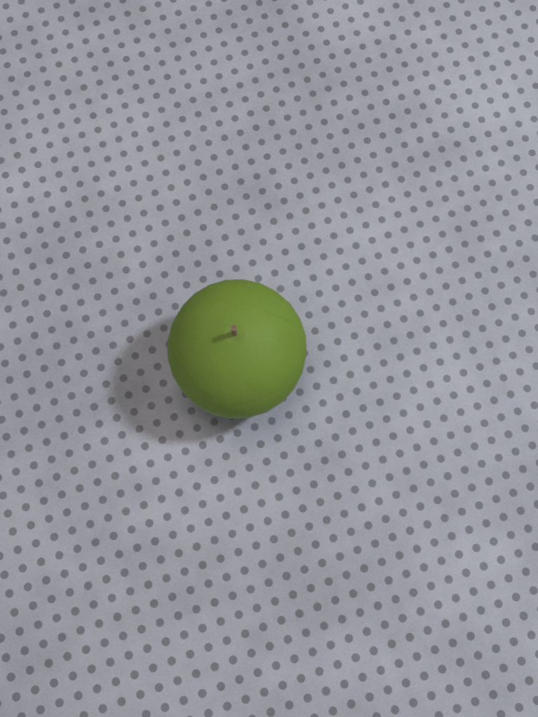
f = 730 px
Is pixel (x=323, y=29) at less than 20 cm from the camera? Answer yes or no.
No
Guess how far pixel (x=408, y=366) is from the lens. Answer in cm.
37.8 cm
Does the gap between the lens and pixel (x=261, y=337) exceed 10 cm? Answer yes or no.
Yes
the depth at pixel (x=282, y=409)? Answer in cm.
37.3 cm
pixel (x=291, y=173) or pixel (x=168, y=343) nearer to camera
Pixel (x=168, y=343)
How far from pixel (x=261, y=337) is pixel (x=195, y=281)? Answer in cm.
8.2 cm
